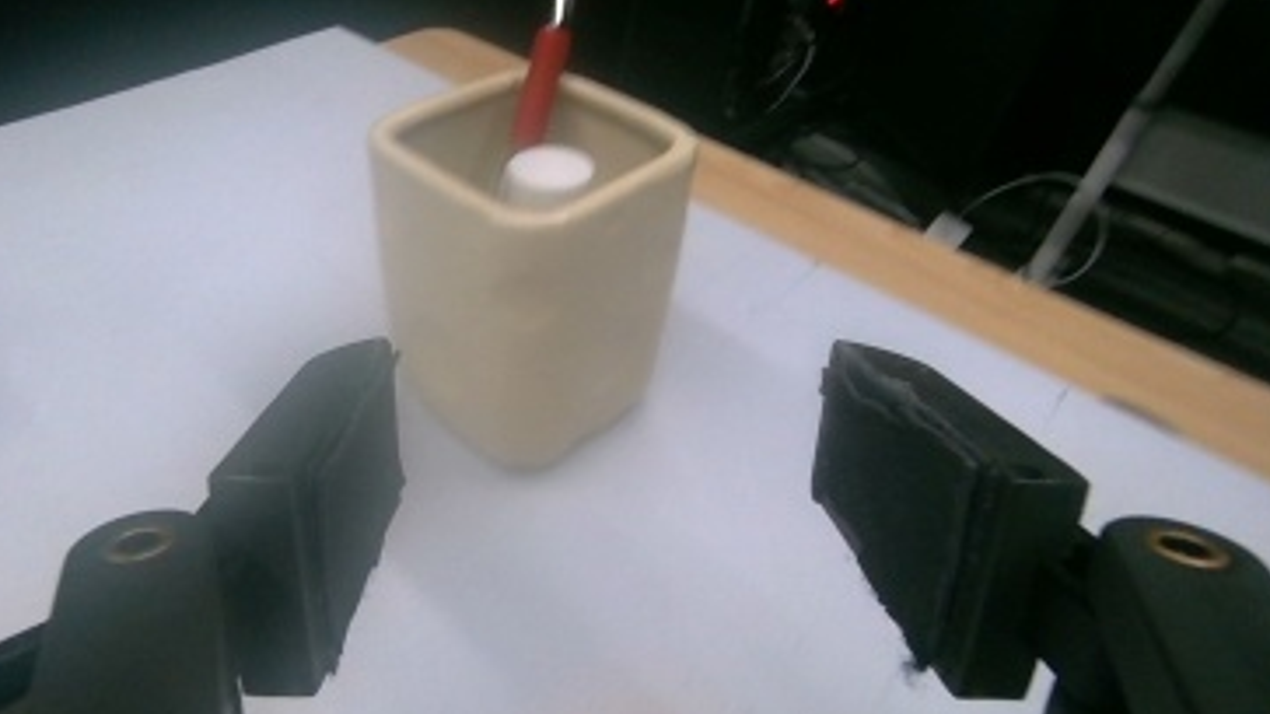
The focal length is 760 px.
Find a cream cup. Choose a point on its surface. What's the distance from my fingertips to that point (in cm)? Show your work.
Where the fingertips would meet: at (608, 418), depth ≈ 11.2 cm
Cream cup: at (537, 299), depth ≈ 21.1 cm
Ahead = object depth - fingertip depth = 21.1 - 11.2 = 9.9 cm
Right of the fingertips ≈ -1.2 cm
Down from the fingertips ≈ -2.7 cm
Distance = sqrt(ahead^2 + right^2 + down^2) = sqrt(9.9^2 + (-1.2)^2 + (-2.7)^2) = 10.3 cm
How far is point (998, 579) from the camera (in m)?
0.070
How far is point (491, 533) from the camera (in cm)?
25.4
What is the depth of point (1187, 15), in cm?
118.3
